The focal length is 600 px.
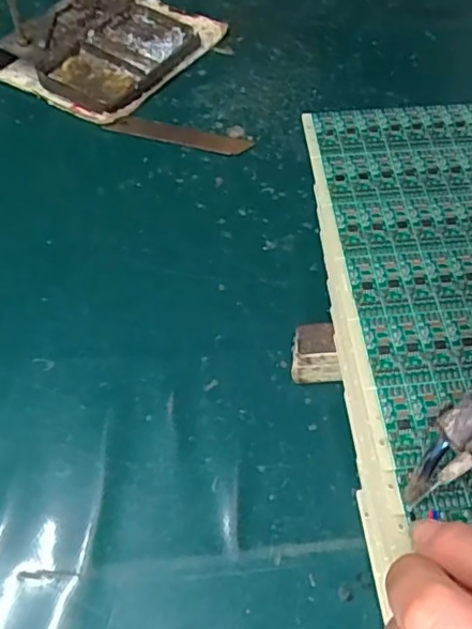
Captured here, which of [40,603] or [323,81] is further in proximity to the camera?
[323,81]

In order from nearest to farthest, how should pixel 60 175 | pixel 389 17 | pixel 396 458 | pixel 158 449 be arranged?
pixel 396 458 < pixel 158 449 < pixel 60 175 < pixel 389 17

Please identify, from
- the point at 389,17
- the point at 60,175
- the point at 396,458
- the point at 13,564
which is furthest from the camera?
the point at 389,17

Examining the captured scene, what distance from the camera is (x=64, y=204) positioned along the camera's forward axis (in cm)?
36.4

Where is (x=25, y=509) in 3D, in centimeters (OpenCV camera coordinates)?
(-8.7, 8.1, 25.8)

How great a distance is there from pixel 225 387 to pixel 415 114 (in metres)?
0.180

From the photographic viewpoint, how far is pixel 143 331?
0.309 meters

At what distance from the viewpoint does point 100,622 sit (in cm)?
23.3

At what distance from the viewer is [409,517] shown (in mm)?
210

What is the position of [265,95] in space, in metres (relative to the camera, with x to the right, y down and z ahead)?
(0.022, -0.159, 0.426)

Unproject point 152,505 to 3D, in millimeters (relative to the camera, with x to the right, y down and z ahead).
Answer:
(-35, 80, 258)

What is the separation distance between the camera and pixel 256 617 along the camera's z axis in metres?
0.233

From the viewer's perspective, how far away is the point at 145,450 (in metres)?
0.271

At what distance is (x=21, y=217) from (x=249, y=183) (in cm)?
13.8

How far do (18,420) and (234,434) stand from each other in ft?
0.324

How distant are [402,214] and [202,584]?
0.607 feet

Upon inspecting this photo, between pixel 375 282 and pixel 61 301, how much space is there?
165 mm

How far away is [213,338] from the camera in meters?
0.308

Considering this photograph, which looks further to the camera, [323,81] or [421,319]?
[323,81]

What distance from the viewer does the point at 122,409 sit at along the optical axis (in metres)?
0.283

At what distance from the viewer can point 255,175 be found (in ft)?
1.239

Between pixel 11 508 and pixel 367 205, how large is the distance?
8.19 inches

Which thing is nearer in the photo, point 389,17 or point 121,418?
point 121,418
